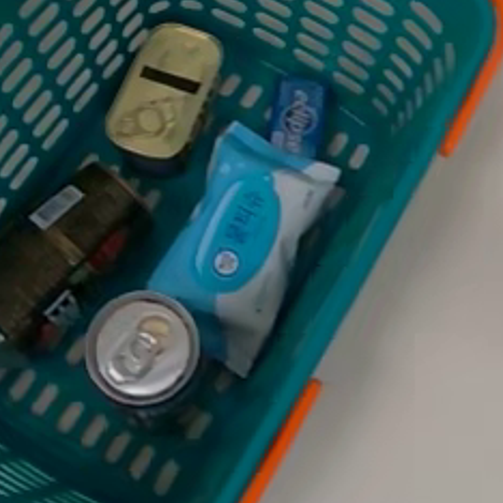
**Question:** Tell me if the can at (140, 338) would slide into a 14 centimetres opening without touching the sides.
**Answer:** Yes

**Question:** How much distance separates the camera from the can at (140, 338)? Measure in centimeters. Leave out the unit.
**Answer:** 40.3

